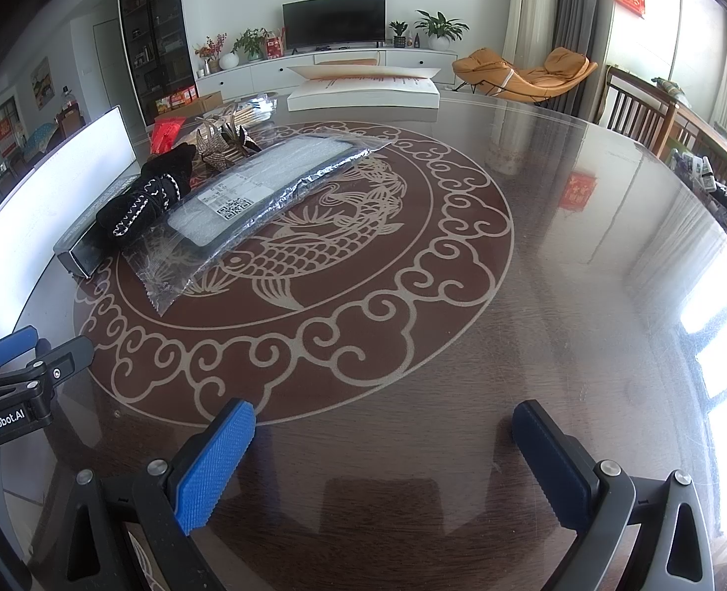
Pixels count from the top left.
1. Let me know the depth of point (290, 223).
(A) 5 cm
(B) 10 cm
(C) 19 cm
C
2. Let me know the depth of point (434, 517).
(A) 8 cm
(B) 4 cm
A
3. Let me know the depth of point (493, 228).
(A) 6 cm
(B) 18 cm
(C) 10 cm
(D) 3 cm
B
